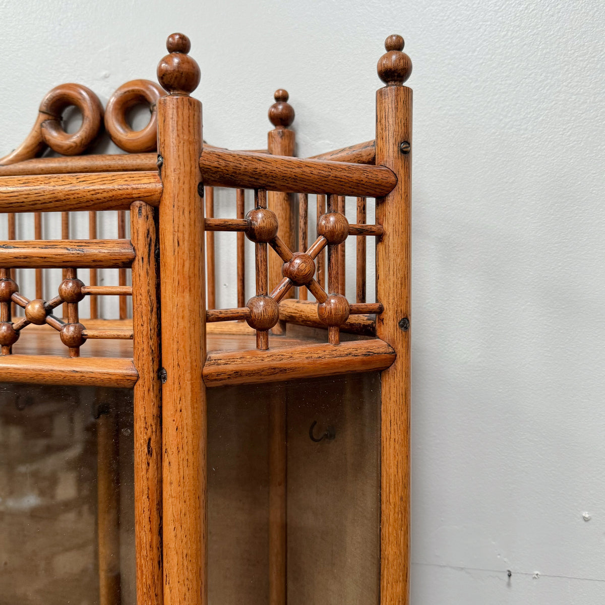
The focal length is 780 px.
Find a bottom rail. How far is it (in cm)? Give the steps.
Pixel: (296, 362)
Endpoints: (203, 371), (394, 353)
Apparent size = sqrt((394 - 203)^2 + (371 - 353)^2) = 192 px
True size: about 12.7 cm
Depth = focal length * true size / apparent size = 780 * 12.7 / 192 = 51.6 cm
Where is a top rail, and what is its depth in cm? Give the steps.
Pixel: (292, 173)
Endpoints: (199, 166), (396, 182)
Apparent size = sqrt((396 - 199)^2 + (182 - 166)^2) = 198 px
True size: about 13.0 cm
Depth = focal length * true size / apparent size = 780 * 13.0 / 198 = 51.2 cm
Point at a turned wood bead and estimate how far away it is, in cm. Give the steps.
Pixel: (178, 66)
Endpoints: (176, 33), (180, 94)
Apparent size = sqrt((180 - 176)^2 + (94 - 33)^2) = 61 px
True size: about 3.7 cm
Depth = focal length * true size / apparent size = 780 * 3.7 / 61 = 47.3 cm
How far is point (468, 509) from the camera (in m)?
0.730
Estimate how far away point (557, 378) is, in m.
0.699
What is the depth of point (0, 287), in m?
0.514
